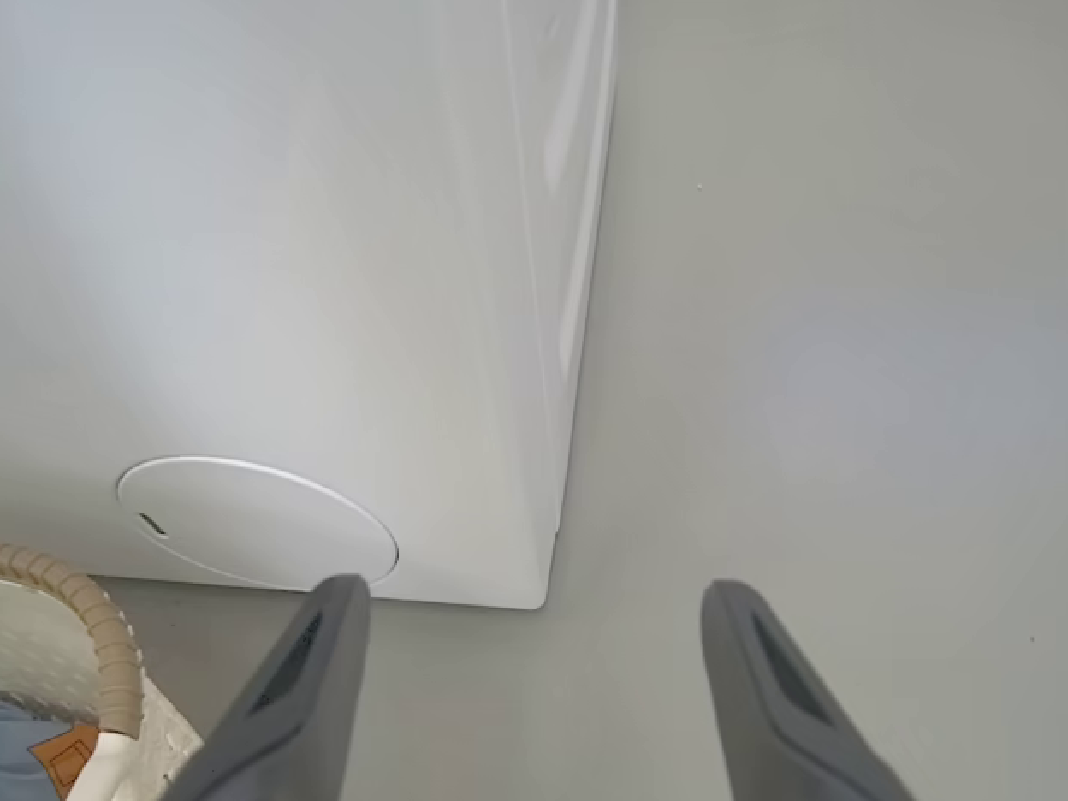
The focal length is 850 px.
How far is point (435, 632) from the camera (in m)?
0.37
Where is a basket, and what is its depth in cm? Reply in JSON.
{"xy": [98, 618], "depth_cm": 24.0}
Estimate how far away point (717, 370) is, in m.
0.43
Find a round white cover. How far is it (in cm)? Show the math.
Pixel: (255, 519)
Edge pixels: (116, 500), (397, 552)
Size in the image = sqrt((397 - 116)^2 + (552 - 500)^2) = 286 px
True size ≈ 10.7 cm
Distance from the camera = focal length * true size / size in the image = 850 * 10.7 / 286 = 31.8 cm
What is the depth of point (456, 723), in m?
0.35
